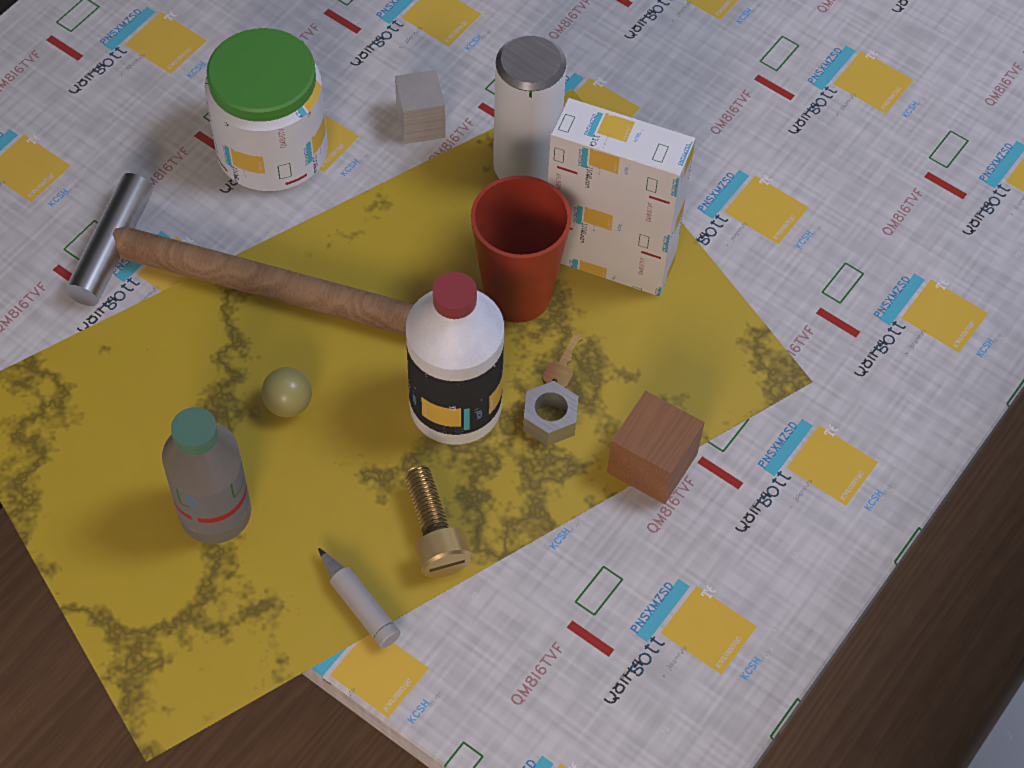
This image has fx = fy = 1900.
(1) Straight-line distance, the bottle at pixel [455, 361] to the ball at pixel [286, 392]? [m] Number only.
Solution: 0.15
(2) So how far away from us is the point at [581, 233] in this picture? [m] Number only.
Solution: 1.44
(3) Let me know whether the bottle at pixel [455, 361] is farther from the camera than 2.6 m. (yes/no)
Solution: no
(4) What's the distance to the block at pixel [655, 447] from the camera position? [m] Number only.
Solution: 1.35
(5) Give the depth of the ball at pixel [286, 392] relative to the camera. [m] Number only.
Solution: 1.38
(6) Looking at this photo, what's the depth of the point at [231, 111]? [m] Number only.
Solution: 1.44
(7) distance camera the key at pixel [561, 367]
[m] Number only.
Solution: 1.44
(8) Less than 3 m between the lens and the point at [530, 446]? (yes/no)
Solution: yes
